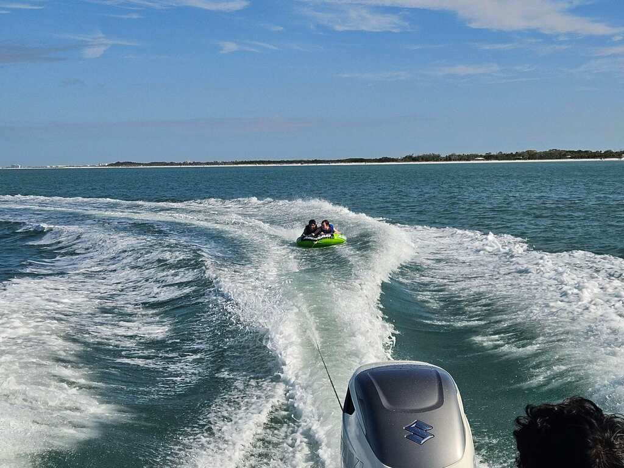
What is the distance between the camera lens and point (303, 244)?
20016 mm

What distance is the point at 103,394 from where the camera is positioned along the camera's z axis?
7.91 m

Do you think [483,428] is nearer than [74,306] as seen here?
Yes

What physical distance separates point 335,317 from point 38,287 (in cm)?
828

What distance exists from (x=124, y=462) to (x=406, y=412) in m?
3.38

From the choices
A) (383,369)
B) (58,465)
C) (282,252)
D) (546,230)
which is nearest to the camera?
(383,369)

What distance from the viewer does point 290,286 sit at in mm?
13547

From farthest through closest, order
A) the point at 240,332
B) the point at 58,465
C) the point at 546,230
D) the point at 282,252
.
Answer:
1. the point at 546,230
2. the point at 282,252
3. the point at 240,332
4. the point at 58,465

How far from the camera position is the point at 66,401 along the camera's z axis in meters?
7.59

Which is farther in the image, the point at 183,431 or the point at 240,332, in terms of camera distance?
the point at 240,332

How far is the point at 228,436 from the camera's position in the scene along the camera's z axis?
259 inches

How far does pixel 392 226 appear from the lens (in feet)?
84.8

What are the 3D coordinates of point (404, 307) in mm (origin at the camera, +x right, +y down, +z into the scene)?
(1977, 1562, 12352)

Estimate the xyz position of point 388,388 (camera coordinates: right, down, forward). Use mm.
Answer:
(617, 1246, 4684)

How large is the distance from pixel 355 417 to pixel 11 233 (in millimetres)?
25395

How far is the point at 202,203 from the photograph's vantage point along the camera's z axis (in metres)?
38.3

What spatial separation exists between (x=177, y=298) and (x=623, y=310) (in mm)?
9075

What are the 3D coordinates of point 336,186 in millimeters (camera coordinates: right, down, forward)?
(2956, -5657, 69562)

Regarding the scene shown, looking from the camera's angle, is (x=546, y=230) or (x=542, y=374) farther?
(x=546, y=230)

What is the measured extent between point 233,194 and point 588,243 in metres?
40.0

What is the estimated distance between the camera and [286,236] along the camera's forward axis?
23.0 meters

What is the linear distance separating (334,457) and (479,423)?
1941 mm

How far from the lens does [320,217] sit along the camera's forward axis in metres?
28.9
